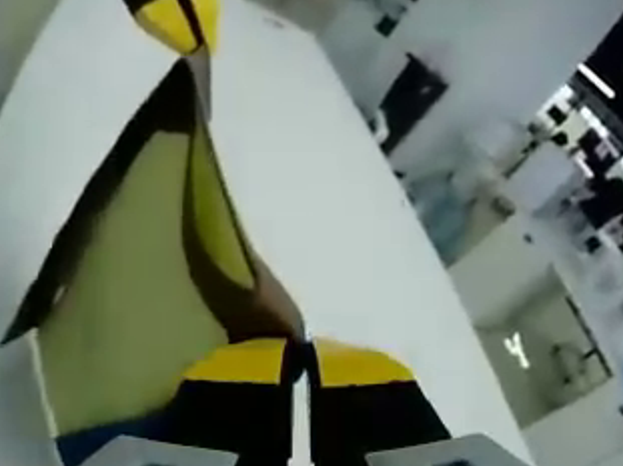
Give me the range from the camera to pixel (417,1). (Unit: meters)
=> ~3.18 m
Of pixel (29,217) and pixel (521,349), which one is farther from the camera?
=> pixel (521,349)
How much distance separates the camera from pixel (445,113)? (Unit: meters)
=> ~2.98 m
